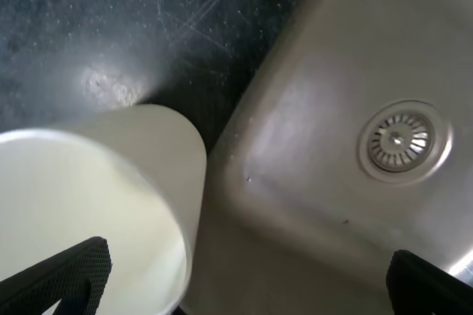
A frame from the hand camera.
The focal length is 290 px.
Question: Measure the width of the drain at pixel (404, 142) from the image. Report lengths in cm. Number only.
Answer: 10.7

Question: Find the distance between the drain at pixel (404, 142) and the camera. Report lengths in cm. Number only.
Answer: 36.0

